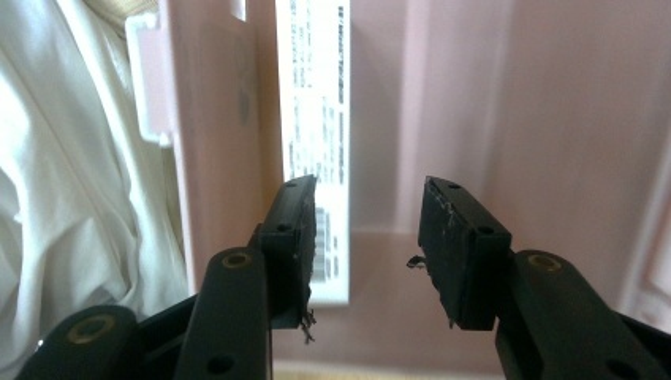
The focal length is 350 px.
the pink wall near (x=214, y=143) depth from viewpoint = 5.6 inches.
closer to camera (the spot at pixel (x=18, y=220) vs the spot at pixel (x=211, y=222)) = The spot at pixel (x=211, y=222).
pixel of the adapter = Not visible.
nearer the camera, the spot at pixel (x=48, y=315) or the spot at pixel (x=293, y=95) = The spot at pixel (x=293, y=95).
